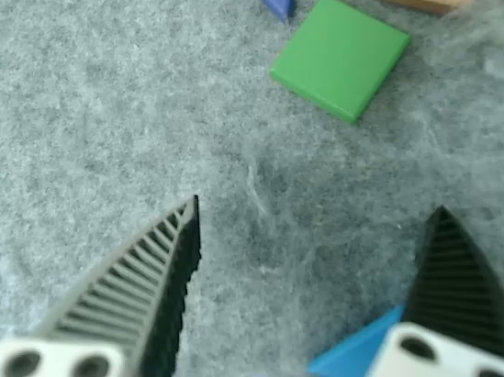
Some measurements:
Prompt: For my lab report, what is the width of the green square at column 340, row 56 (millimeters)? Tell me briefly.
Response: About 34mm across.

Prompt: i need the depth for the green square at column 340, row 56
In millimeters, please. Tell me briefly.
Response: Roughly 143mm.

